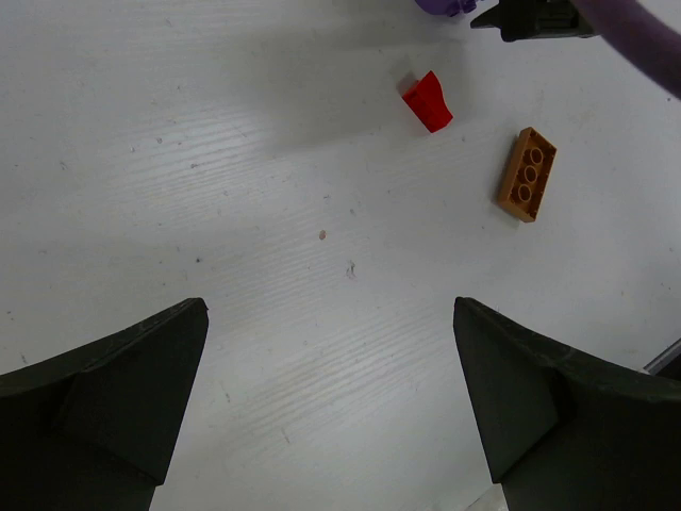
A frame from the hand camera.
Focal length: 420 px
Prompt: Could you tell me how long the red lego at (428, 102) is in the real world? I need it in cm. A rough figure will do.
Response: roughly 3 cm

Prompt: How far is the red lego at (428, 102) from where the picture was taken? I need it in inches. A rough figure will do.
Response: roughly 10 in

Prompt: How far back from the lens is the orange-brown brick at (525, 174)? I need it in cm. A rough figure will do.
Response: roughly 30 cm

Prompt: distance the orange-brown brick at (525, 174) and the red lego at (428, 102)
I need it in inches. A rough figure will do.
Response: roughly 4 in

